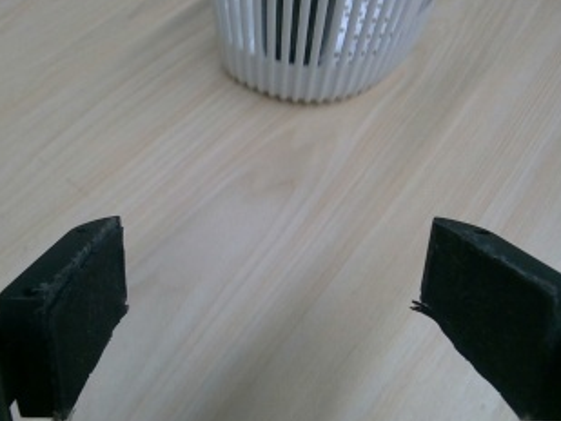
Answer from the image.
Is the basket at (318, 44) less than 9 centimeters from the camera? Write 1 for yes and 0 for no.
0
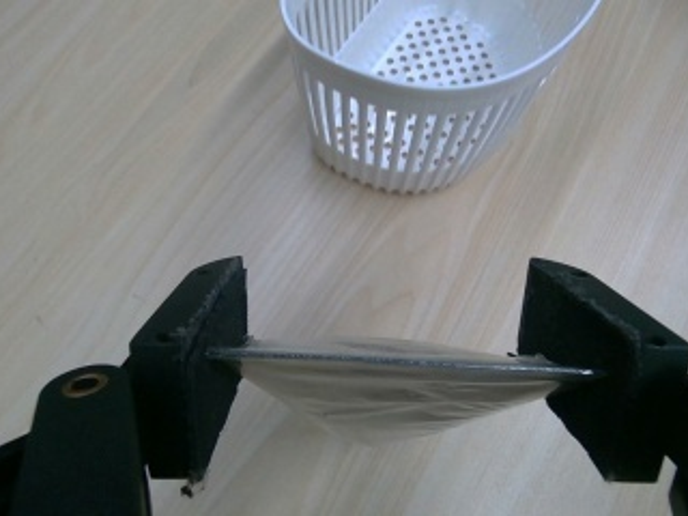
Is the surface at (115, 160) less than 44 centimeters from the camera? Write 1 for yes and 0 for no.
1
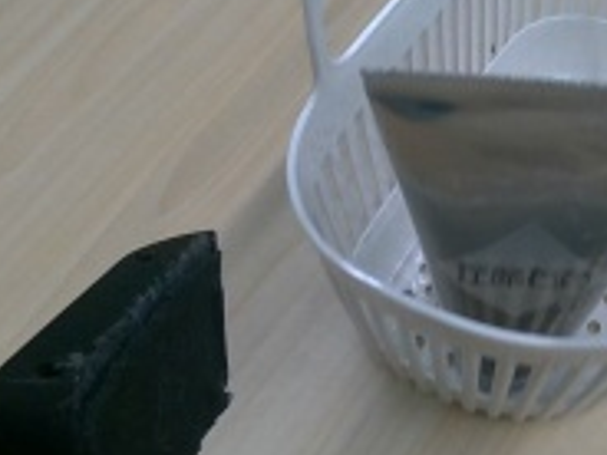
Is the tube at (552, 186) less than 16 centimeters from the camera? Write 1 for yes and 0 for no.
1
